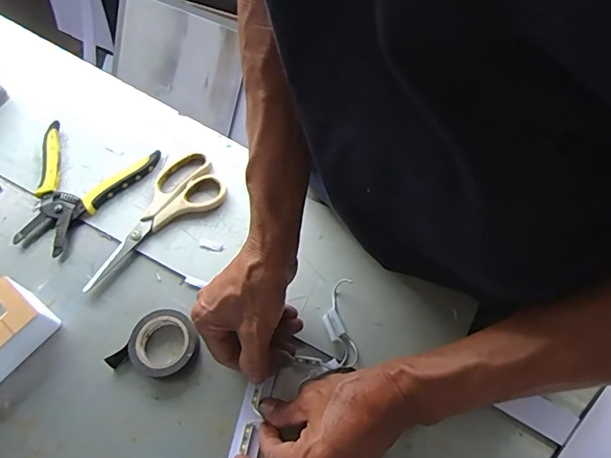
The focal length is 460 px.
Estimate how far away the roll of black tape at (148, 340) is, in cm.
43.1
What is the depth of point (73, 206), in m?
0.51
